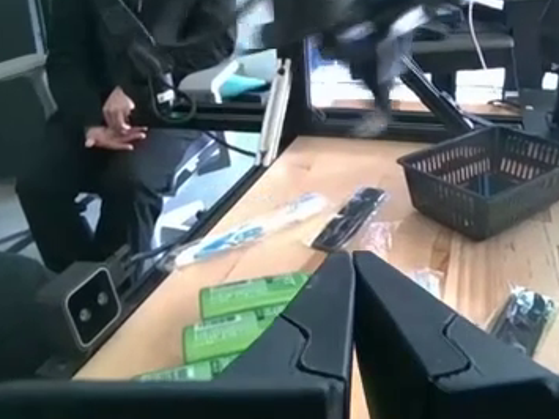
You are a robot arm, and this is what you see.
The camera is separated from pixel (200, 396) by 4 centimeters.
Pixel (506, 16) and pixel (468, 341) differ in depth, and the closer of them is pixel (468, 341).
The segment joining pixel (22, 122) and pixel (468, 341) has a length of 283 centimeters.
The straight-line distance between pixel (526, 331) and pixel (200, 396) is 36 centimeters.
